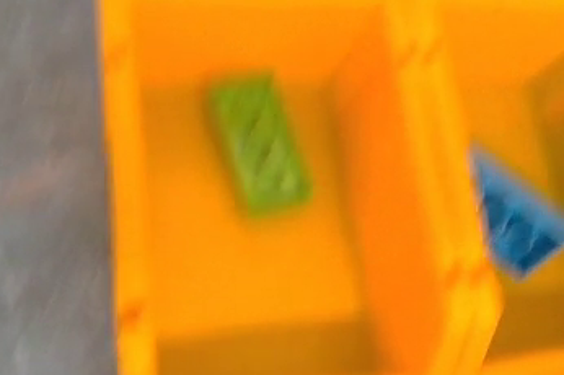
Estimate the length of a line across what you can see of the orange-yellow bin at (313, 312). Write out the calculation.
Physical size ≈ 12.8 cm
Edges: (113, 201), (468, 189)
Apparent size = √((468 − 113)² + (201 − 189)²) = 355 px
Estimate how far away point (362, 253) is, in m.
0.296
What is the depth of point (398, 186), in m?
0.255
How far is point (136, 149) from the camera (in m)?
0.213
